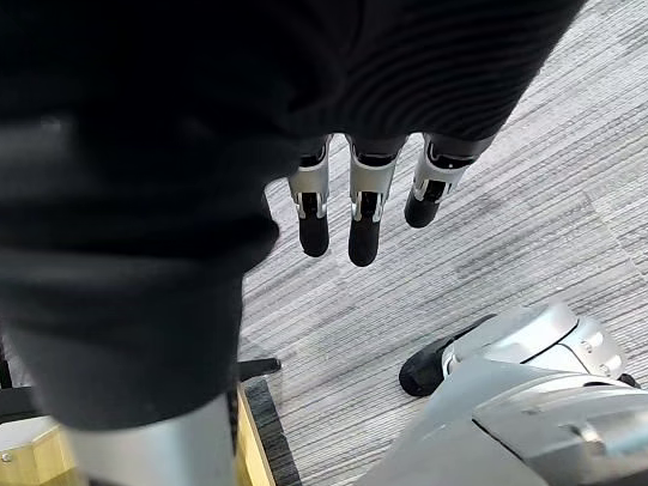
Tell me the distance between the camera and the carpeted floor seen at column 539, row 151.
20.7 inches
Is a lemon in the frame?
no
